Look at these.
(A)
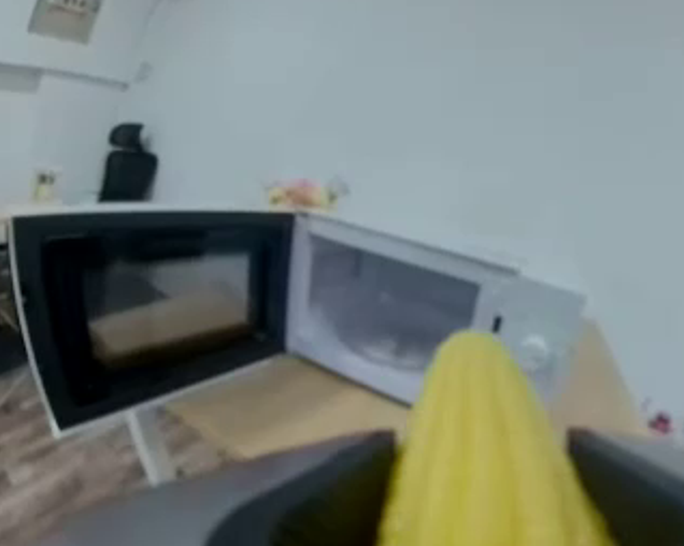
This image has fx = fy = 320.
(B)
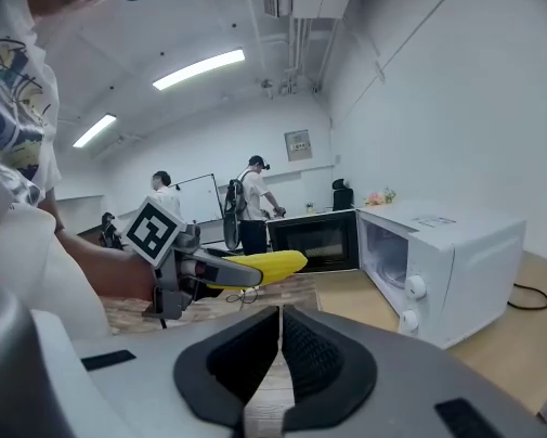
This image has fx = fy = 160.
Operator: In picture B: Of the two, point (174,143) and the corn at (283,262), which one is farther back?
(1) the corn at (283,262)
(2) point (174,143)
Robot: (2) point (174,143)
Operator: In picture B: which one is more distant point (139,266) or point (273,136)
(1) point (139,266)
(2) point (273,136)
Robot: (2) point (273,136)
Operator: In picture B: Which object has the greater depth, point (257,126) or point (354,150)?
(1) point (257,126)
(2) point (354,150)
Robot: (1) point (257,126)
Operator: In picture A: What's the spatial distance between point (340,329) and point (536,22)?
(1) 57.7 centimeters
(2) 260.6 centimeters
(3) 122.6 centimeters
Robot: (3) 122.6 centimeters
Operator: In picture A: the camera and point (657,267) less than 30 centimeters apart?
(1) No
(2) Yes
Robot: (1) No
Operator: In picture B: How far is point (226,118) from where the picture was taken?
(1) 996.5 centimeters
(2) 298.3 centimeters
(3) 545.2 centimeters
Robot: (2) 298.3 centimeters
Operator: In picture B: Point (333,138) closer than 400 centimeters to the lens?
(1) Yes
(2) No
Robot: (1) Yes
